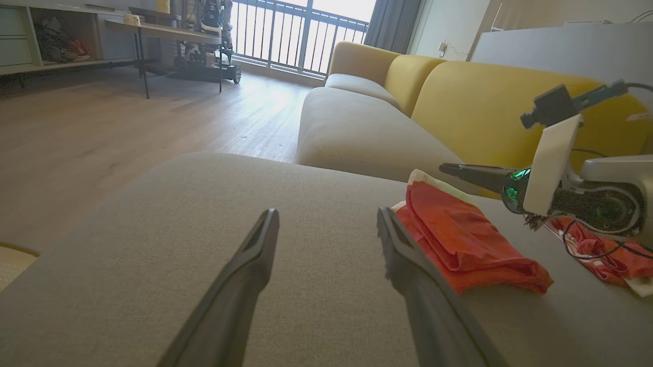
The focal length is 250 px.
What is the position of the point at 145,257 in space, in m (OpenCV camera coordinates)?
(-0.183, 0.084, 0.250)

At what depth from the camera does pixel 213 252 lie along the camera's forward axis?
268 mm

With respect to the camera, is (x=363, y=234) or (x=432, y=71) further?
(x=432, y=71)

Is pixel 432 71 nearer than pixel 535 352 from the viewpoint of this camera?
No

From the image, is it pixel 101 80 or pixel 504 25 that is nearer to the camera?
pixel 504 25

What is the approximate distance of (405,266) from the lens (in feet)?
0.253

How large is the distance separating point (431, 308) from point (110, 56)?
2775mm

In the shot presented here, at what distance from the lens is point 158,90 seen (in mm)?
2031

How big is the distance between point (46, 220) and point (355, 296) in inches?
40.34

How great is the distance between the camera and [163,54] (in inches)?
107.21

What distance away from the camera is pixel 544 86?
68.9 cm

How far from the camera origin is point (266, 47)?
368.3 centimetres

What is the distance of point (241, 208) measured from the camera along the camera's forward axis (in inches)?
13.44

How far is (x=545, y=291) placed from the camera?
0.929ft

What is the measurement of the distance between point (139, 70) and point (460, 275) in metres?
3.195

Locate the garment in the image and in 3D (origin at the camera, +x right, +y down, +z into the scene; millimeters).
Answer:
[459,240], at (154, 74, 285)

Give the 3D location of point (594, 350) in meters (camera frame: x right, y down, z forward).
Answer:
(0.291, 0.189, 0.246)

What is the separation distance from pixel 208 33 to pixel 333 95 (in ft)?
6.292
